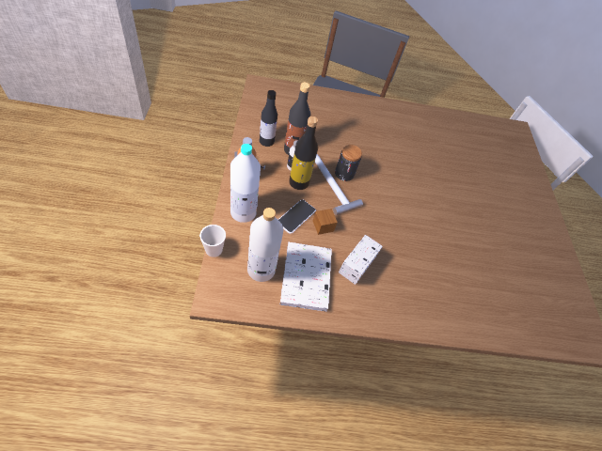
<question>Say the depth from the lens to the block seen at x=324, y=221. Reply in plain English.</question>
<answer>The range from the camera to the block seen at x=324, y=221 is 1.31 m.</answer>
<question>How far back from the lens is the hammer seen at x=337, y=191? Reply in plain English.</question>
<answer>In this image, the depth of the hammer seen at x=337, y=191 is roughly 1.44 m.</answer>
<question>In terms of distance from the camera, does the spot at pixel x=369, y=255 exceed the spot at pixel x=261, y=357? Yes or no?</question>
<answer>no</answer>
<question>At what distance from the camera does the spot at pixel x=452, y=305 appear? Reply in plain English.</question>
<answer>The distance between the camera and the spot at pixel x=452, y=305 comes out to 1.27 m.</answer>
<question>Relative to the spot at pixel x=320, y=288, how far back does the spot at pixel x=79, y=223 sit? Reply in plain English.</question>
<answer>Along the optical axis, the spot at pixel x=79, y=223 is offset behind the spot at pixel x=320, y=288 by 0.93 m.</answer>
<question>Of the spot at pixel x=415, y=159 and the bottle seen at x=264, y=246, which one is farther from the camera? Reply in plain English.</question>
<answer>Of the two, the bottle seen at x=264, y=246 and the spot at pixel x=415, y=159, the farther is the spot at pixel x=415, y=159.</answer>
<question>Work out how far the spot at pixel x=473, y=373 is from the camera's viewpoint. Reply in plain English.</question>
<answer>The image puts the spot at pixel x=473, y=373 at a depth of 2.00 m.</answer>
